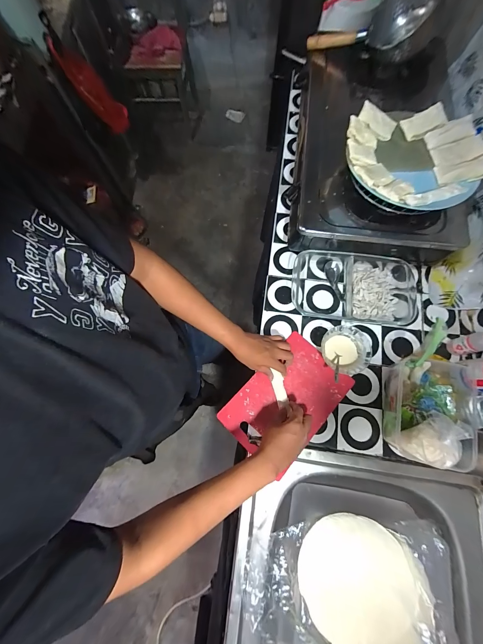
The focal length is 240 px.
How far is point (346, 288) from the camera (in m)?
0.597
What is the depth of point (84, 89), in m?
1.014
